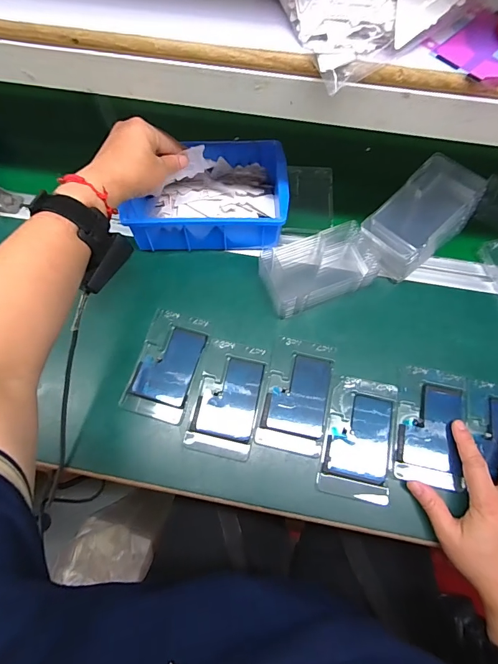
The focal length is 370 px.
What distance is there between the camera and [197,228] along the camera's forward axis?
452mm

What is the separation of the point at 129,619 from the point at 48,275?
24.5 cm

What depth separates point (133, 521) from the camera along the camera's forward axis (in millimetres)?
738

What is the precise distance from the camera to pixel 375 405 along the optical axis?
1.358ft

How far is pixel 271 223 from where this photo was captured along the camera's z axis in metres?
0.443

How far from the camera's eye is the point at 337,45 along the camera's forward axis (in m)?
0.279

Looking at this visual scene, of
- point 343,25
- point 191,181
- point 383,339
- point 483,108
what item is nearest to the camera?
point 343,25

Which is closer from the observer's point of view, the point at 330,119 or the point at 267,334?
the point at 330,119

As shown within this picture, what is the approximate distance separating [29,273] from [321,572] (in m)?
0.468

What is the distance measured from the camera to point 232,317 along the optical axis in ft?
1.481

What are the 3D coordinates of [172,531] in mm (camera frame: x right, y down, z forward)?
(-110, 284, 528)

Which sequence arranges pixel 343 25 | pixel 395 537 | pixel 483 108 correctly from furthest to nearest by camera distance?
pixel 395 537 → pixel 483 108 → pixel 343 25

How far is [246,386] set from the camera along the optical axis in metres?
0.424

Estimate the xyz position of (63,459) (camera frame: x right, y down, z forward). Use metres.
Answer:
(-0.198, 0.135, 0.394)

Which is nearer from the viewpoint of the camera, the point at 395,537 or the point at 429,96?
the point at 429,96

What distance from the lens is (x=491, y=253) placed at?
47.7 centimetres

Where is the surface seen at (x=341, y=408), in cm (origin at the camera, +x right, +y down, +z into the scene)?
(10.3, 8.6, 41.3)

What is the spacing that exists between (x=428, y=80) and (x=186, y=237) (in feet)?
0.942

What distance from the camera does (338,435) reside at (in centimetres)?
40.5

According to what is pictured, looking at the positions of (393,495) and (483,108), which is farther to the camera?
(393,495)

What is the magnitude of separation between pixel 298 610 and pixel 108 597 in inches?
5.92

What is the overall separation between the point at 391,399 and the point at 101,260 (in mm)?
348

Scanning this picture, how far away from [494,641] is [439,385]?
23.2 cm
